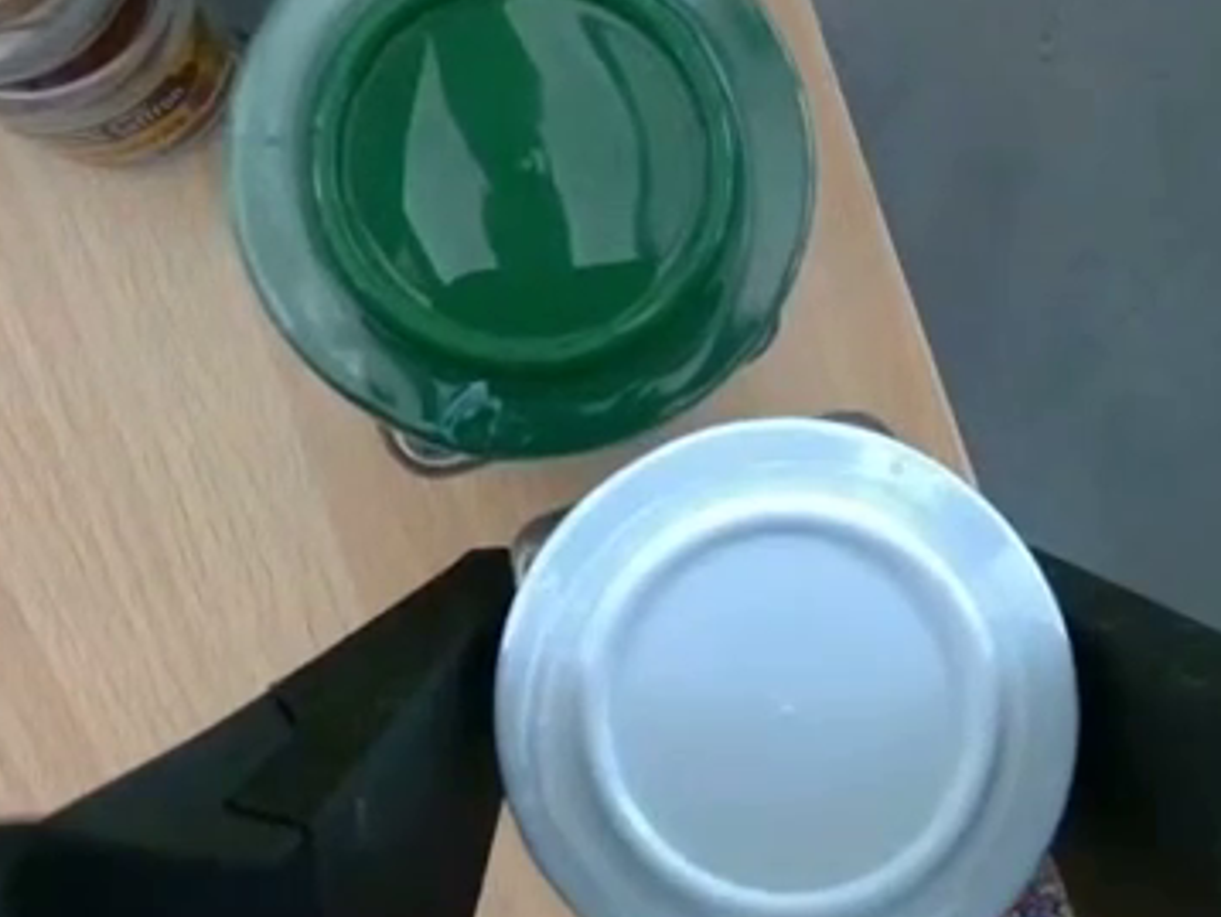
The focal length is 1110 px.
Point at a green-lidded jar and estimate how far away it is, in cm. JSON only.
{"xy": [530, 158], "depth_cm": 8.2}
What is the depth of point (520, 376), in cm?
8.3
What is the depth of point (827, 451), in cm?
8.7
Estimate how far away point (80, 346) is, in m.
0.182
